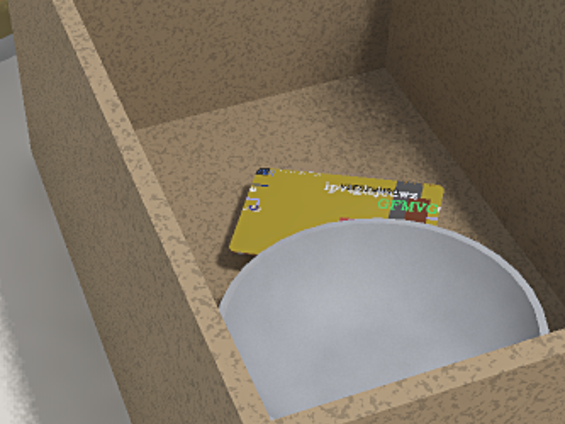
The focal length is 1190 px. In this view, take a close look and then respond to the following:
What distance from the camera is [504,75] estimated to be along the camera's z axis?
0.522 m

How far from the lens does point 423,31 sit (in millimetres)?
584

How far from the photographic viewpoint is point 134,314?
401mm

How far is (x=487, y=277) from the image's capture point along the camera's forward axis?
0.471 m

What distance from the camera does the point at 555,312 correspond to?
52.7 centimetres

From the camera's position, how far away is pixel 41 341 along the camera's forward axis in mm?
509
